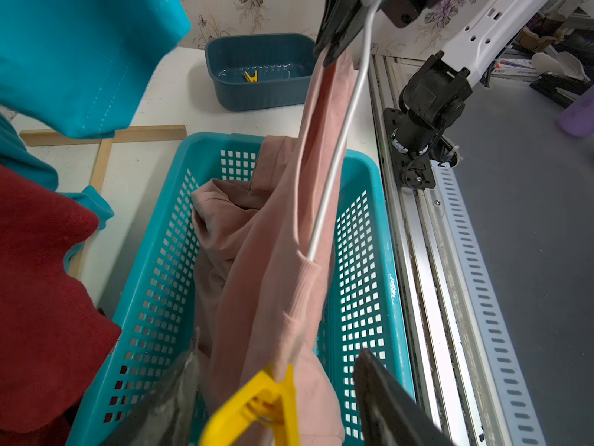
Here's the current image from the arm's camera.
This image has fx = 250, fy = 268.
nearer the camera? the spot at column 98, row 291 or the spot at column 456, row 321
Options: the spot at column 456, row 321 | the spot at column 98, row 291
the spot at column 98, row 291
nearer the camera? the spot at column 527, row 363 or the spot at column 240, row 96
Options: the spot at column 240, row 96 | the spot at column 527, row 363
the spot at column 527, row 363
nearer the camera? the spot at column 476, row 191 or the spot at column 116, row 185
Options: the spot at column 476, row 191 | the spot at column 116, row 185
the spot at column 116, row 185
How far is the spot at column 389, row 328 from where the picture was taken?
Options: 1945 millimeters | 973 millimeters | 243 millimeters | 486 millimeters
243 millimeters
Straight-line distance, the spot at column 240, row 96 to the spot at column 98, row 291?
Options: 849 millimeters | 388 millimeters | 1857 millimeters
388 millimeters
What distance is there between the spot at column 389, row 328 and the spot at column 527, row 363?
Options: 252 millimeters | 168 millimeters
252 millimeters
